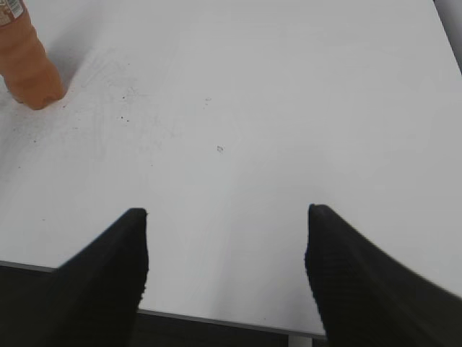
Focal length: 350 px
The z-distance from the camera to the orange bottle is 41.2cm.
